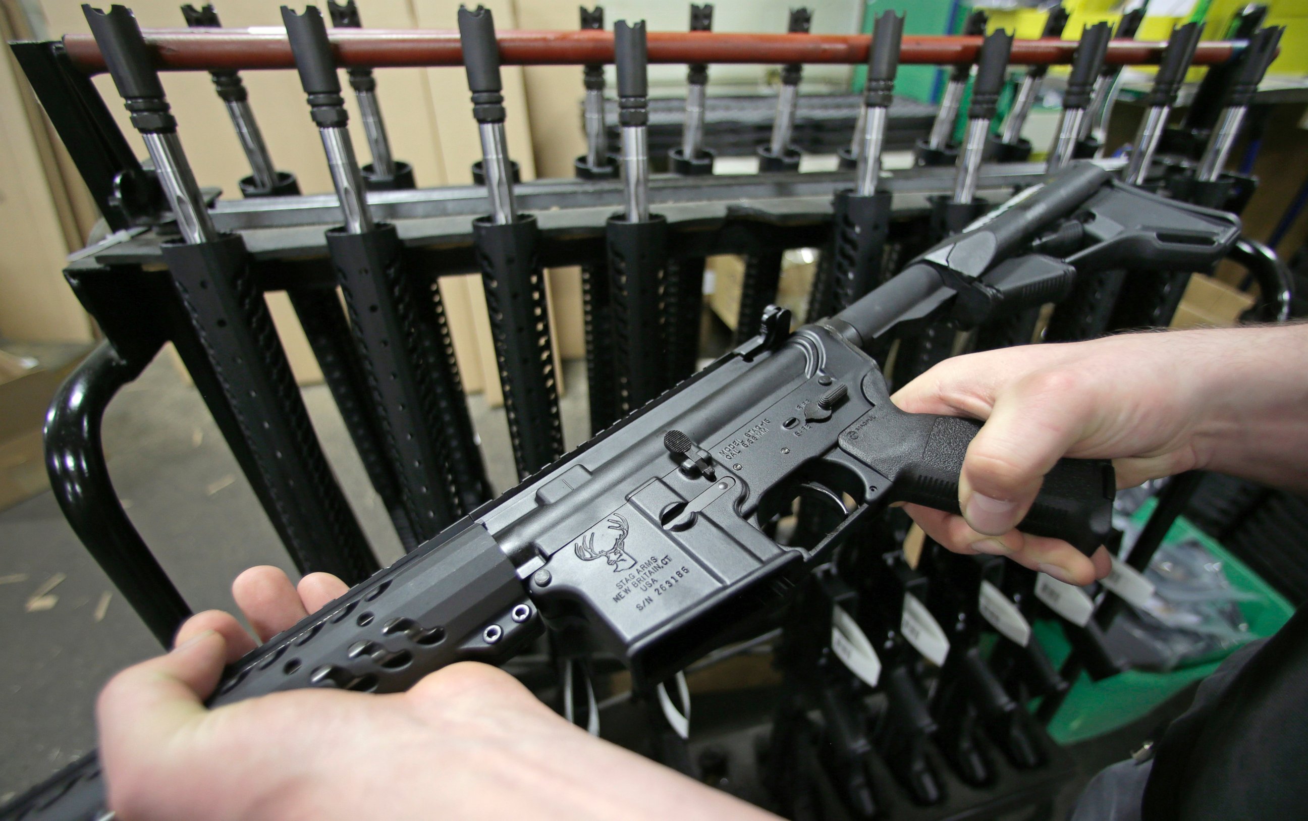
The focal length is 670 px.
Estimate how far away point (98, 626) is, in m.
0.934
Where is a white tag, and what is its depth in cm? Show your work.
Position in the image: (853, 646)
Edges: (832, 605), (875, 685)
Size in pixels = √((875 − 832)² + (685 − 605)²) = 91 px
True size ≈ 7.8 cm
Distance = focal length × true size ÷ size in pixels = 670 × 7.8 ÷ 91 = 57.4 cm
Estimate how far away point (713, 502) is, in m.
0.396
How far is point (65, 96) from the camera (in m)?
0.416
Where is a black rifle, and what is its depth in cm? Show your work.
Position in the image: (391, 321)
Edges: (285, 7), (450, 521)
Size in pixels = √((450 − 285)² + (521 − 7)²) = 540 px
True size ≈ 39.0 cm
Distance = focal length × true size ÷ size in pixels = 670 × 39.0 ÷ 540 = 48.4 cm
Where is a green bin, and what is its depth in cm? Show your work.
Position in the image: (1151, 685)
Edges: (1049, 732), (1258, 578)
Size in pixels = √((1258 − 1049)² + (732 − 578)²) = 260 px
True size ≈ 27.9 cm
Distance = focal length × true size ÷ size in pixels = 670 × 27.9 ÷ 260 = 71.9 cm
